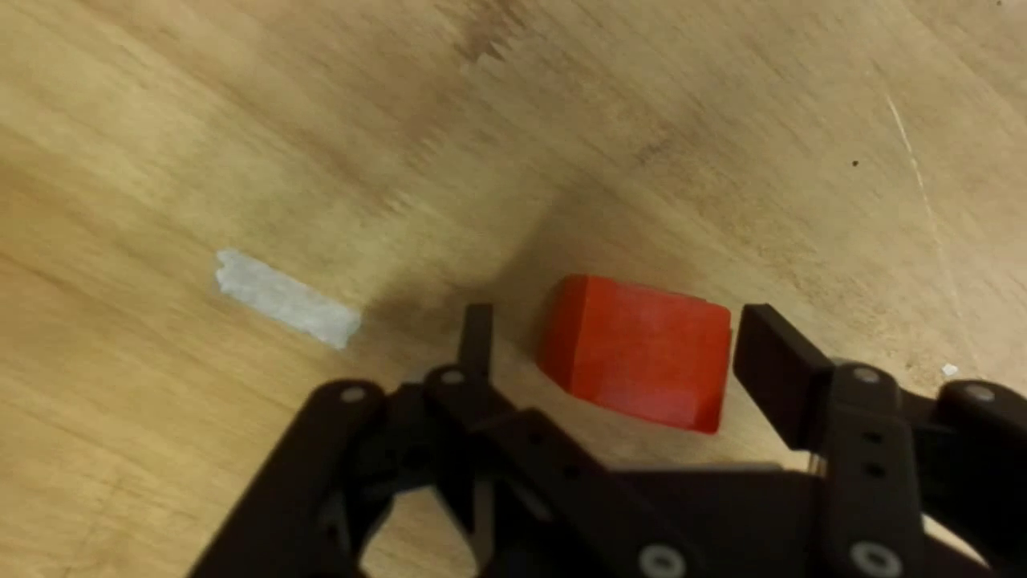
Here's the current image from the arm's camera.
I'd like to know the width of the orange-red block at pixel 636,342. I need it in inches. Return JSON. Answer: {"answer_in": 1.3}
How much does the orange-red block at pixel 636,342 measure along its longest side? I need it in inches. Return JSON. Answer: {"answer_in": 1.9}
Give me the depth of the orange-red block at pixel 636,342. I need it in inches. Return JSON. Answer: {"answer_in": 5.8}
